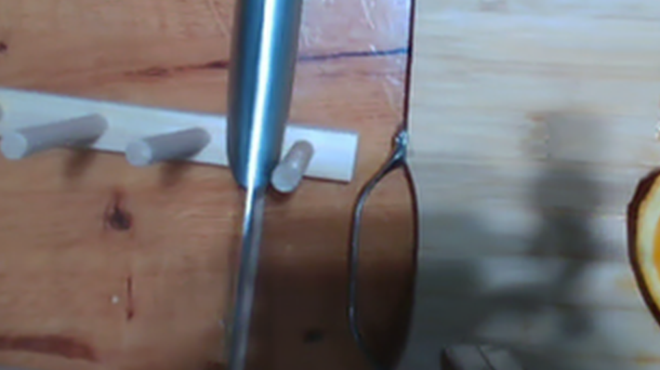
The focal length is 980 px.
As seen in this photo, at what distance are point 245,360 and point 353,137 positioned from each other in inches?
4.16

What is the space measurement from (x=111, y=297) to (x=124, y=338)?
0.018 metres

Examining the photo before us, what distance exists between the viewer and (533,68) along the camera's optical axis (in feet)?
1.264

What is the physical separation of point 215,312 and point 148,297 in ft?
0.096

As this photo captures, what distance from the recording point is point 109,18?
1.338 ft

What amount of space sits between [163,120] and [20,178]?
67 mm

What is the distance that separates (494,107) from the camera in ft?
1.271

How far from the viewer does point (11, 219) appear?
41.7 centimetres

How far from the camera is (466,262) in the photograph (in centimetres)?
39.4

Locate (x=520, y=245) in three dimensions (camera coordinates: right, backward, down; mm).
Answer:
(76, -392, 24)

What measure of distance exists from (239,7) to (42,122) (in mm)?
99

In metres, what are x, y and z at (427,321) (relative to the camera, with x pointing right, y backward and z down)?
(0.039, -0.397, 0.055)

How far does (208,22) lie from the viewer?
1.334 feet

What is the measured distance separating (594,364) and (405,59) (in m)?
0.144

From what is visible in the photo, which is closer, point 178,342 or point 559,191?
point 559,191

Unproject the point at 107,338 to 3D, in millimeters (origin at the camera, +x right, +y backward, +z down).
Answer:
(-95, -420, 66)

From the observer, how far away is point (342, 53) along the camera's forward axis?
405 mm

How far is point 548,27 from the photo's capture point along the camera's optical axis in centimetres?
38.3

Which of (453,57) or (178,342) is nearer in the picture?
(453,57)

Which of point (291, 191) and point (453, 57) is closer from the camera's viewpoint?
point (453, 57)

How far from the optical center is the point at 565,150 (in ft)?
1.273
